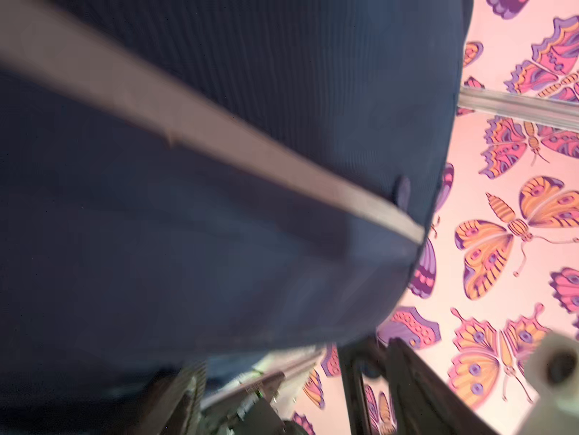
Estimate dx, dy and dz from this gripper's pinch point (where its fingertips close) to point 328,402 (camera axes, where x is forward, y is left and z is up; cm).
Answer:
(50.4, -9.2, -37.6)

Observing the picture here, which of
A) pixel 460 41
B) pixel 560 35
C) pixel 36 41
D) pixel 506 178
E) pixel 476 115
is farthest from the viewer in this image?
pixel 476 115

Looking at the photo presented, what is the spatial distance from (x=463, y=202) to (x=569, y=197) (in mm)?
183

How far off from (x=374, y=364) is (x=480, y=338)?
52.7cm

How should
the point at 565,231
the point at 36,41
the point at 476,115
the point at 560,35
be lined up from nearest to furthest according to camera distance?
the point at 36,41 → the point at 560,35 → the point at 565,231 → the point at 476,115

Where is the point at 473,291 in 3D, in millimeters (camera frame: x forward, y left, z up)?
(522, -405, -152)

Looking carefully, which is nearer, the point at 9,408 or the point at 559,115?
the point at 9,408

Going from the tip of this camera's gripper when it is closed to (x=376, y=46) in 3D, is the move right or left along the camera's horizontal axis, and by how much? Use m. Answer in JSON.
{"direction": "right", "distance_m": 0.026}

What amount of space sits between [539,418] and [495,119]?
693mm

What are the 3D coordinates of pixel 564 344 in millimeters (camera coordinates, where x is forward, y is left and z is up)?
(124, -145, -62)

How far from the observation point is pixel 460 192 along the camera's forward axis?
58.7 centimetres

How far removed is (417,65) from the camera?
0.10 m

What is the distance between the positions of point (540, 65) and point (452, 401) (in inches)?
27.97

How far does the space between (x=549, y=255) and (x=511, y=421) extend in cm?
30.7

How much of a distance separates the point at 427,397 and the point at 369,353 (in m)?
0.08

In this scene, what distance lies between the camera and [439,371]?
0.51 meters

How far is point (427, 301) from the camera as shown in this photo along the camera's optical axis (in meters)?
0.56

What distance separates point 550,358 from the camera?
0.416ft

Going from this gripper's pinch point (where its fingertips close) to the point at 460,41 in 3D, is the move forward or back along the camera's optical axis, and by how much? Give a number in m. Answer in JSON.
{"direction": "forward", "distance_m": 0.018}

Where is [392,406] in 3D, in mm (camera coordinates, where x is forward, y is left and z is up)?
(76, -33, -56)

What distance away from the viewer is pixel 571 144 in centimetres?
50.3

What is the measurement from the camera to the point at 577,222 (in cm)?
46.7

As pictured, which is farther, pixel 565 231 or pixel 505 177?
pixel 505 177

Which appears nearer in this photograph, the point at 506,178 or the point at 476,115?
the point at 506,178

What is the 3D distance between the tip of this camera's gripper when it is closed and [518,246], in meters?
0.64

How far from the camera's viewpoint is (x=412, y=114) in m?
0.10

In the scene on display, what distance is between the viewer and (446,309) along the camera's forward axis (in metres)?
0.54
